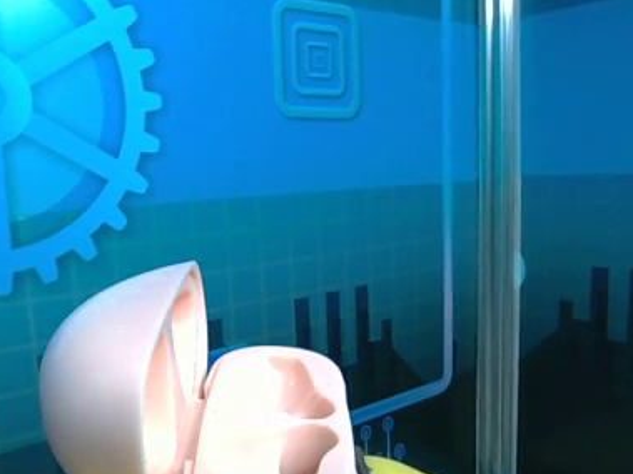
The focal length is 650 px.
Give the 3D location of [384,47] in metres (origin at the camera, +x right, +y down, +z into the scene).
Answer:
(0.073, -0.206, 0.726)

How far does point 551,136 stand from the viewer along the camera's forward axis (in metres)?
0.804

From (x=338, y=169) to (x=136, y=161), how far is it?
231 mm

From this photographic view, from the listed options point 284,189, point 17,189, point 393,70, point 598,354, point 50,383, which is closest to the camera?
point 50,383

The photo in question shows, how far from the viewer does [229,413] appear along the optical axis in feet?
0.284

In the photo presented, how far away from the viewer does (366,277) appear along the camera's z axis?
0.727 m

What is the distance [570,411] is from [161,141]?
59.9 centimetres

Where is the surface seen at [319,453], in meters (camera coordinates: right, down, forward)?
(0.000, 0.028, 0.084)

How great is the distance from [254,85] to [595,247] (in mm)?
442

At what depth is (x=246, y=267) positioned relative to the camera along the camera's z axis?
0.618 meters

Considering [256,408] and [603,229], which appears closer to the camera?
[256,408]

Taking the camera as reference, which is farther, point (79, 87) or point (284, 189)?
point (284, 189)

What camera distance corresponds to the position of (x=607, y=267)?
0.772 m

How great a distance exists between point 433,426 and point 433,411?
0.020m

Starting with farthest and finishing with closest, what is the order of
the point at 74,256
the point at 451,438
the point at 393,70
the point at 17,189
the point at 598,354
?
1. the point at 451,438
2. the point at 598,354
3. the point at 393,70
4. the point at 74,256
5. the point at 17,189

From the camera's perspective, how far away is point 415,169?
77.1 centimetres

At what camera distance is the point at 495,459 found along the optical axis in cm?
87.1

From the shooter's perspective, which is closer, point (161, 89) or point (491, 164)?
point (161, 89)

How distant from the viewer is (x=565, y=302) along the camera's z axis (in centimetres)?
81.2

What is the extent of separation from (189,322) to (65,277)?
17.48 inches

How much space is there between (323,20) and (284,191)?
0.583ft

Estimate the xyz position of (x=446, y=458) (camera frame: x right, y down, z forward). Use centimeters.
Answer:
(16.7, 28.6, 84.5)

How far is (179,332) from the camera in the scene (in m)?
0.092
